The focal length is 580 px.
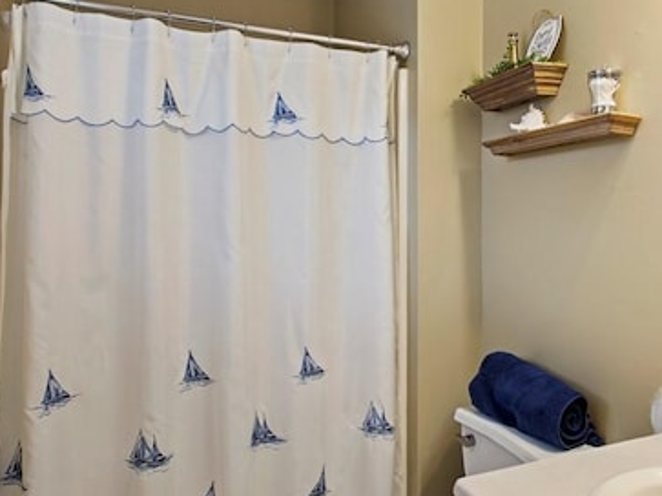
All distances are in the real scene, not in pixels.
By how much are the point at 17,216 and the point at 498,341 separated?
1.34 meters

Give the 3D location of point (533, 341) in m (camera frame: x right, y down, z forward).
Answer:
(0.56, 0.26, 1.54)

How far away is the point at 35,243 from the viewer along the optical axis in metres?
1.58

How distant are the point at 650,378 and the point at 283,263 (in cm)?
104

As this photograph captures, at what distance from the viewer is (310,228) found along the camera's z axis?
1767mm

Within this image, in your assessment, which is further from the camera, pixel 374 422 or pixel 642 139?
pixel 374 422

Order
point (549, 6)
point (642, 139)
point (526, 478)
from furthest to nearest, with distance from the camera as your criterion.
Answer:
point (549, 6), point (642, 139), point (526, 478)

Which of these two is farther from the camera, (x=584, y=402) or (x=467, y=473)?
(x=467, y=473)

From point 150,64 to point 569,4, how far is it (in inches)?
43.8

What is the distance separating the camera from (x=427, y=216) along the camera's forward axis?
176 cm

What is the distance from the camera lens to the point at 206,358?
1711mm

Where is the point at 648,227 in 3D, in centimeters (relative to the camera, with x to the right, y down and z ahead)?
(68, -4, 115)

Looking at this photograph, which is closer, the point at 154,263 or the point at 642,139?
the point at 642,139

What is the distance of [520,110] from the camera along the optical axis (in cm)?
158

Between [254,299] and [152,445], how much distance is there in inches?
18.0

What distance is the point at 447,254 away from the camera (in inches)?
70.1

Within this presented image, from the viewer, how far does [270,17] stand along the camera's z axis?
248 centimetres

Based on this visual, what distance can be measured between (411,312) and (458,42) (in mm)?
866

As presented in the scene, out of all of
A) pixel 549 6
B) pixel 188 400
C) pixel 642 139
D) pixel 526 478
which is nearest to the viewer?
pixel 526 478

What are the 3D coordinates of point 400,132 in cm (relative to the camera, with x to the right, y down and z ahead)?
(23, -37, 182)

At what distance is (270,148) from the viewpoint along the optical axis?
1739mm

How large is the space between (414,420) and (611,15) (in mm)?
1282

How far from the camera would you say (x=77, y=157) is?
5.29 ft
